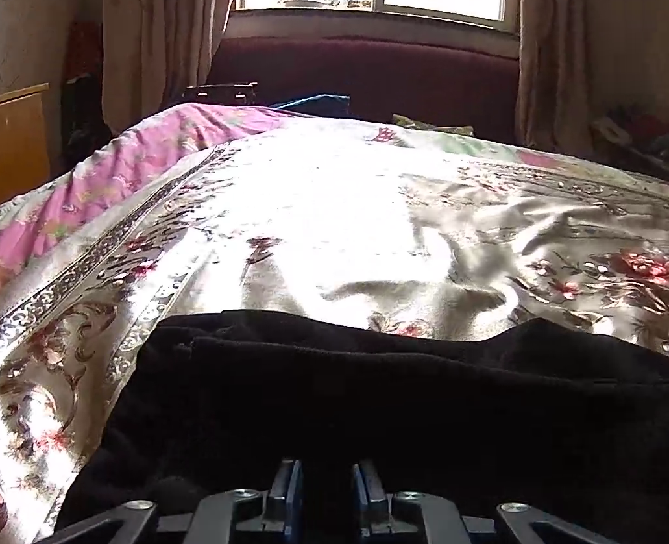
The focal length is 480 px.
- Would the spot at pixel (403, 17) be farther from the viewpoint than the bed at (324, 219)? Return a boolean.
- True
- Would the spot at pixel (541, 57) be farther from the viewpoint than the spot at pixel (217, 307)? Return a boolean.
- True
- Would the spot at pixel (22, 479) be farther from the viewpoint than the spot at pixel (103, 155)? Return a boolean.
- False
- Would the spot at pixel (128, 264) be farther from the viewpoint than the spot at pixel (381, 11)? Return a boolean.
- False
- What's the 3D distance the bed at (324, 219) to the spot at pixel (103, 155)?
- 54.0 cm
